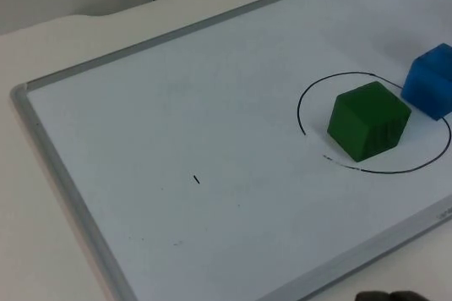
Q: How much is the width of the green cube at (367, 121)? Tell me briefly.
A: About 75 mm across.
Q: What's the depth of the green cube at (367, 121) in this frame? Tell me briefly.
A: Depth: 477 mm.
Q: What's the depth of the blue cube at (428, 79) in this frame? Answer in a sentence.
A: It's 511 mm away.
